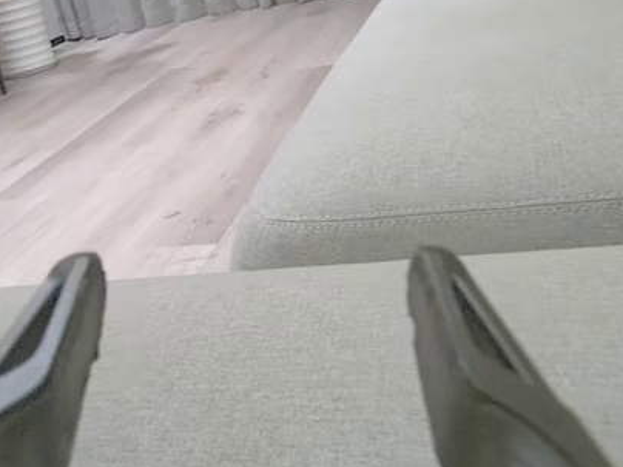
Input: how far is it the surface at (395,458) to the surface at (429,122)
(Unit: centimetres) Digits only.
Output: 42.4
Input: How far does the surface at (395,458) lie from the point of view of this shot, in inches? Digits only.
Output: 10.6
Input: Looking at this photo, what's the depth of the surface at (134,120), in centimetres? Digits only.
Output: 225.5
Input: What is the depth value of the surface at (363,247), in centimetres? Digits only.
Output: 58.0
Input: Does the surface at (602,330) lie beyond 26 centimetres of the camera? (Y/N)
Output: Y
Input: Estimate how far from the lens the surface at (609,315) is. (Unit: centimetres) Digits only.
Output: 33.9
